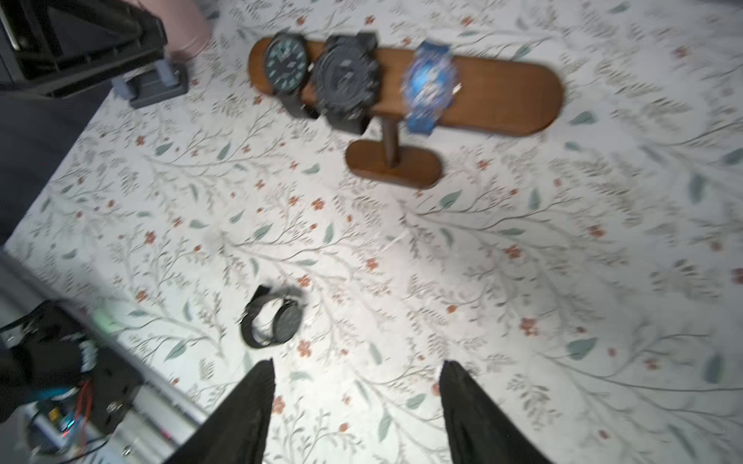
1. Is it the blue watch at [430, 84] or the loose black watch at [273, 321] that's farther from the camera?
I'd go with the loose black watch.
2. What would you say the width of the blue watch at [430, 84] is?
Somewhere near 3.8 centimeters.
3. How far is the dark wooden stand at [503, 101] from where the picture was taken?
It's 18.6 centimeters away.
